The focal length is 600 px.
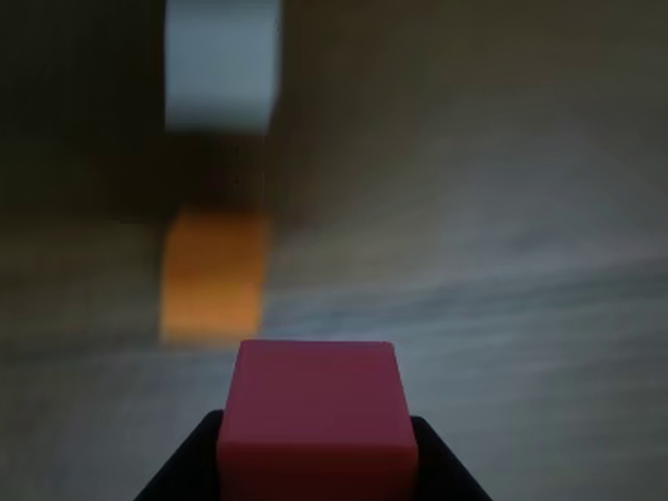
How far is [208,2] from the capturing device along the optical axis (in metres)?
0.156

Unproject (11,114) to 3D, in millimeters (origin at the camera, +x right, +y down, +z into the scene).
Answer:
(-89, -38, 159)

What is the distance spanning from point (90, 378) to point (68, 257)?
0.131 ft

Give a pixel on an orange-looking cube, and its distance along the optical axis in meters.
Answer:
(215, 274), 0.155 meters

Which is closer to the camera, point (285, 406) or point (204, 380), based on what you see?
point (285, 406)

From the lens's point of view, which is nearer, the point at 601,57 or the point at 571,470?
the point at 601,57

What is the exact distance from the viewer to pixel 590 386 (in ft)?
0.657

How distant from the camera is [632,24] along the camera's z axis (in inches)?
6.62

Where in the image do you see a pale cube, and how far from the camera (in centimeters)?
(224, 52), 16.0 centimeters

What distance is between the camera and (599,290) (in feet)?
0.626

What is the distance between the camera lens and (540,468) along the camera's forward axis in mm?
208

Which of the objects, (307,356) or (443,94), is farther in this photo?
(443,94)

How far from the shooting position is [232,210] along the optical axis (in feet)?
0.566

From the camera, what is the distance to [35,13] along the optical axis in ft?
0.499

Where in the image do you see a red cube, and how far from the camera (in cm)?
[312,430], 8.4 cm

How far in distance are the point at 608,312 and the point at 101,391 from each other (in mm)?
162

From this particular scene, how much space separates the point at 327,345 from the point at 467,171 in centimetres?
9.2

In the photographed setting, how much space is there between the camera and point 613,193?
182mm

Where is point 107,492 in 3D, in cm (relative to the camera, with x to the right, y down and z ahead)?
(-7.5, 8.0, 19.6)

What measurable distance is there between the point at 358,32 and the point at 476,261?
76 millimetres
